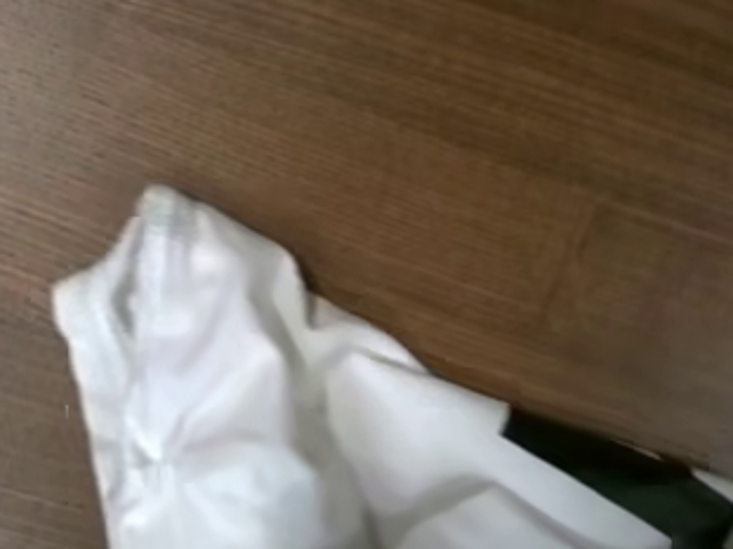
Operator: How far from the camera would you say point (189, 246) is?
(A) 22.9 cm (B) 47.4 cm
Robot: (A) 22.9 cm
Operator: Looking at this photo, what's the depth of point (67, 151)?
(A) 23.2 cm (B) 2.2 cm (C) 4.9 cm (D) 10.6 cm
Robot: (A) 23.2 cm
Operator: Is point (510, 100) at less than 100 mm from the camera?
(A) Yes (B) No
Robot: (B) No
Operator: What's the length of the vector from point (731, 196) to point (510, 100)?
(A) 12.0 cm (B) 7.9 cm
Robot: (B) 7.9 cm
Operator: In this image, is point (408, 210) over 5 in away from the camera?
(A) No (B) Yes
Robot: (B) Yes
